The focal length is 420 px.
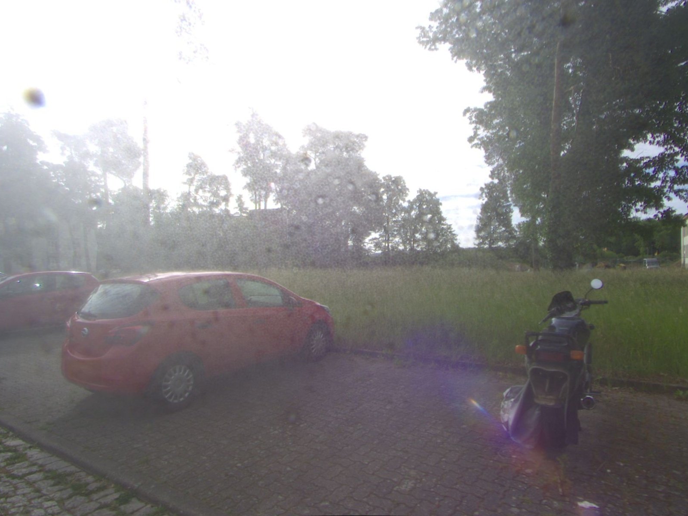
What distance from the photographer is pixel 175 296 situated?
15.8ft

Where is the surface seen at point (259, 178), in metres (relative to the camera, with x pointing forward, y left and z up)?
(48.56, 9.63, 8.65)

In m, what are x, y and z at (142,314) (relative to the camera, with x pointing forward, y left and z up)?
(4.52, 2.13, -0.58)

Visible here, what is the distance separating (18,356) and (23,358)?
13.1 inches

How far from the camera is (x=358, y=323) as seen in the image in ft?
25.9

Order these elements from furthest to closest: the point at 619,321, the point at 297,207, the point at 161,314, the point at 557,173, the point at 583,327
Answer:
the point at 297,207
the point at 557,173
the point at 619,321
the point at 161,314
the point at 583,327

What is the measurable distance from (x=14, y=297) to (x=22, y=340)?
1.03 metres

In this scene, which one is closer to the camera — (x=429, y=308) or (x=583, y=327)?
(x=583, y=327)

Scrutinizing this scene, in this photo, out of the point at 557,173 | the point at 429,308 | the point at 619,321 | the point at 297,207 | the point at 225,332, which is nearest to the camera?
the point at 225,332

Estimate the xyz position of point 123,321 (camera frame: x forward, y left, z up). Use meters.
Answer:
(4.44, 2.29, -0.64)

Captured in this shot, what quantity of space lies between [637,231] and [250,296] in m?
23.0

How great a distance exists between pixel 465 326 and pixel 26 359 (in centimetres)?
758

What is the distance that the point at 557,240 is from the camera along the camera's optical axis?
22.5 meters

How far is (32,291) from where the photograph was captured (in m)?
11.2

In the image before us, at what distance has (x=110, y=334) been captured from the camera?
4.46 m

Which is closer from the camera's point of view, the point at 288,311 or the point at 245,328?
the point at 245,328

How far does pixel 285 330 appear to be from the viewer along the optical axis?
19.9ft

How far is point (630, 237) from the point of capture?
71.1 ft

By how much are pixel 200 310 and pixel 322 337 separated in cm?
197

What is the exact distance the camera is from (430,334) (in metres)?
6.95

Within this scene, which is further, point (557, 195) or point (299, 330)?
point (557, 195)

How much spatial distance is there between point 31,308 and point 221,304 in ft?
24.0

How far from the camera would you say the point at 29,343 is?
358 inches
